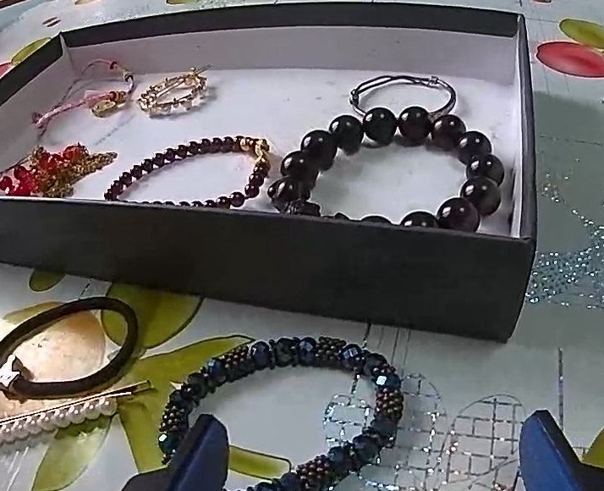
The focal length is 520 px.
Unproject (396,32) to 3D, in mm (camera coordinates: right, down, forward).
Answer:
(46, -111, 251)

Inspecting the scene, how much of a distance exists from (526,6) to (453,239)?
0.317 meters

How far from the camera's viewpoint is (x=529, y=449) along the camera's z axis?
0.097 meters

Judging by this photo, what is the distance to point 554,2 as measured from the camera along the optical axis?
349mm

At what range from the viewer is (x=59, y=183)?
9.18 inches

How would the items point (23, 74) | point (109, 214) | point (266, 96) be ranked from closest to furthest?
point (109, 214), point (266, 96), point (23, 74)

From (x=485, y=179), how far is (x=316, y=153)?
6.6 cm

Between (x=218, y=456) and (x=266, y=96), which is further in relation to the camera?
(x=266, y=96)

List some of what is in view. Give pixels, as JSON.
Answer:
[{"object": "dark bead bracelet", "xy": [400, 170]}, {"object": "blue beaded bracelet", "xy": [283, 425]}]

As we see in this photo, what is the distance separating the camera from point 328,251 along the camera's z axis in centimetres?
13.6

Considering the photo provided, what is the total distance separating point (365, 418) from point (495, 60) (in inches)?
7.72

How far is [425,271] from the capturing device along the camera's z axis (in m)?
0.131

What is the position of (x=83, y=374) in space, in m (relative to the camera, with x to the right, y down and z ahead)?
(-0.074, 0.041, 0.158)

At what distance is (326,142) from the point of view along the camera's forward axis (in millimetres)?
203

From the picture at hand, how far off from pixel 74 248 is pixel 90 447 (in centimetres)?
7.1

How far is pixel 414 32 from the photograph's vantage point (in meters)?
0.248

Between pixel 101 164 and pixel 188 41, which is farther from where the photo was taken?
pixel 188 41

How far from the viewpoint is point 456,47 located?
245mm
